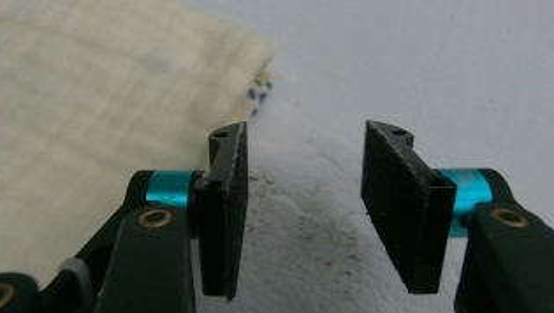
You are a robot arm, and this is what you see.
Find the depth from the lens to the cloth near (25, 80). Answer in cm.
about 11.9 cm
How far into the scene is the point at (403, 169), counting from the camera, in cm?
about 7.6 cm
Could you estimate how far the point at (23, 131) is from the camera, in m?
about 0.113 m
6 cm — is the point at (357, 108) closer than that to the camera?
nope
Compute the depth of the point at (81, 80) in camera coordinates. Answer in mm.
about 122 mm
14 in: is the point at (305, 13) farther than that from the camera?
nope
